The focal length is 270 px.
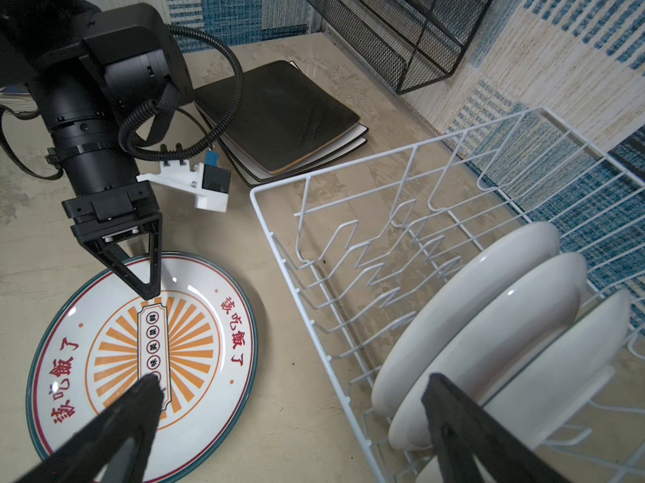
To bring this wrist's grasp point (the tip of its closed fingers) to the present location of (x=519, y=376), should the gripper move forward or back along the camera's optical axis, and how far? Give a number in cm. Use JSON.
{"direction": "forward", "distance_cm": 6.2}

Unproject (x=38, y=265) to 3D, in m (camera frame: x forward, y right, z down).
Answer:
(0.277, -0.324, 0.025)

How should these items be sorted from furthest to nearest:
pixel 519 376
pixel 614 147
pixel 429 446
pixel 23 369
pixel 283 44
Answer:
pixel 283 44 > pixel 614 147 > pixel 23 369 > pixel 429 446 > pixel 519 376

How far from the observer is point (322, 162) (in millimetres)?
420

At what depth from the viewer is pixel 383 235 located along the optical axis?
0.399 m

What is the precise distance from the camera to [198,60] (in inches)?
20.62

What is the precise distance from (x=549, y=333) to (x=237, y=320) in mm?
251

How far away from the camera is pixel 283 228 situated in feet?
1.213

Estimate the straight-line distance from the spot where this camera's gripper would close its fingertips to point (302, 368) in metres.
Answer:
0.210

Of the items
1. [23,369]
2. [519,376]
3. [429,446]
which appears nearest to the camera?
[519,376]

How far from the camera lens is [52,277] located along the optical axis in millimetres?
274

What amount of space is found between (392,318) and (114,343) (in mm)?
305

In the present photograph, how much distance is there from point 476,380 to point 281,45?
68.1 centimetres

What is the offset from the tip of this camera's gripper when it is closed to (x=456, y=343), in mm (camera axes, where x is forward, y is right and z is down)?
(73, 87, 6)

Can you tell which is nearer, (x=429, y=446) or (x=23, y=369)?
(x=429, y=446)

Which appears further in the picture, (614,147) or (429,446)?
(614,147)

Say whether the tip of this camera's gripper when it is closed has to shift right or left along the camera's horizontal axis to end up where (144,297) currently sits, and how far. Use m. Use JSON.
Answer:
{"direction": "left", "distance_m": 0.161}

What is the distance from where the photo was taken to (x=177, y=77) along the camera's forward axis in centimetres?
21.3

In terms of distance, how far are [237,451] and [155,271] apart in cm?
17.2

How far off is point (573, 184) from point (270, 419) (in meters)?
0.505

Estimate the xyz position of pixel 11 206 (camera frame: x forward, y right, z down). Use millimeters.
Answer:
(302, -391, -42)

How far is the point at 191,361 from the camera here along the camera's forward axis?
0.262m

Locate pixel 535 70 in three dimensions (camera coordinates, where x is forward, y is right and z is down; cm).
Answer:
(42.5, 30.4, -23.1)

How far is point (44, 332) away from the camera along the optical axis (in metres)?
0.227

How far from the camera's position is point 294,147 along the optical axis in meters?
0.388

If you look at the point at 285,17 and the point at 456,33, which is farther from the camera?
the point at 285,17

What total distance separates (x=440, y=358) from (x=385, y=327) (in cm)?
16.4
